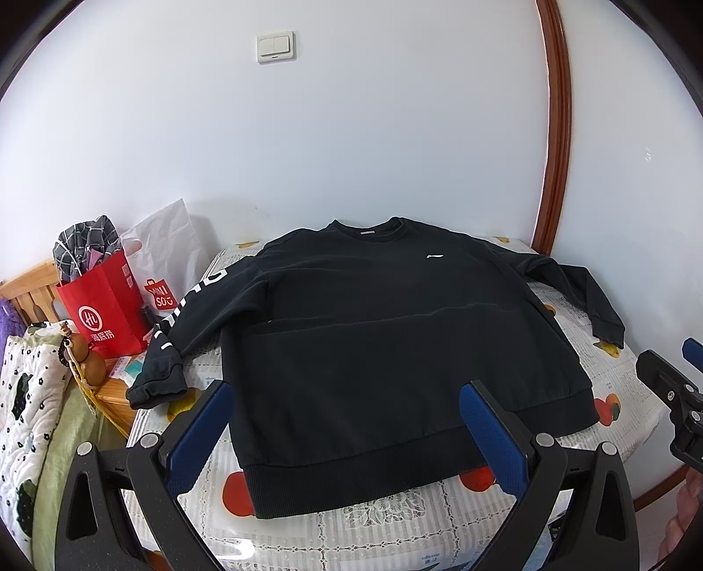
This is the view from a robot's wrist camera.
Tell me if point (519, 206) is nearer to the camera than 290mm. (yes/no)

No.

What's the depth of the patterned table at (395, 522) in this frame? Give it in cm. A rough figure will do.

Its depth is about 19cm.

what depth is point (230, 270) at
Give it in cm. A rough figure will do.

Estimated at 55cm.

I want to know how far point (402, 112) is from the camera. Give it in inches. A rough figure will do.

The depth is 21in.

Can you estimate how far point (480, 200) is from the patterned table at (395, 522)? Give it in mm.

Roughly 779mm.

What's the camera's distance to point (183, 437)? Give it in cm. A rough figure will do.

Close to 7cm.

